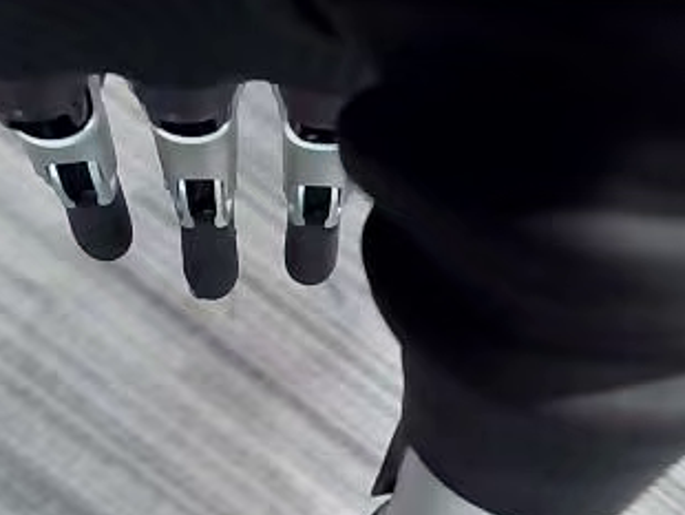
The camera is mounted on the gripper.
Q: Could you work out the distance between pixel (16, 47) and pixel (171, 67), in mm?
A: They're about 20 mm apart.
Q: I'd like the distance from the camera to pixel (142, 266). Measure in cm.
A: That's 59.3 cm.
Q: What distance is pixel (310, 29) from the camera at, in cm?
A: Estimated at 7.2 cm.
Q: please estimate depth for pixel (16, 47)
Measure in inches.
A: Looks like 3.5 in.
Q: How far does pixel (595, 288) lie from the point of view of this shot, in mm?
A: The depth is 59 mm.
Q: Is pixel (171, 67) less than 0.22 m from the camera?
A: yep
